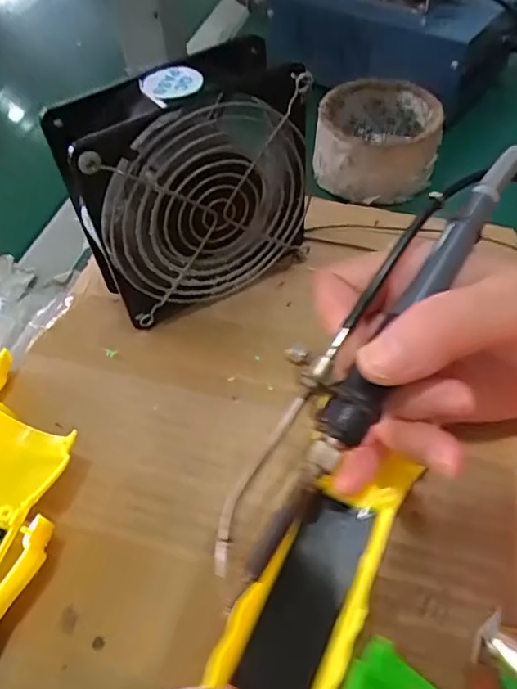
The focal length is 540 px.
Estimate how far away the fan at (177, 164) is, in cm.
29.5
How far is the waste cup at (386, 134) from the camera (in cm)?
39.1
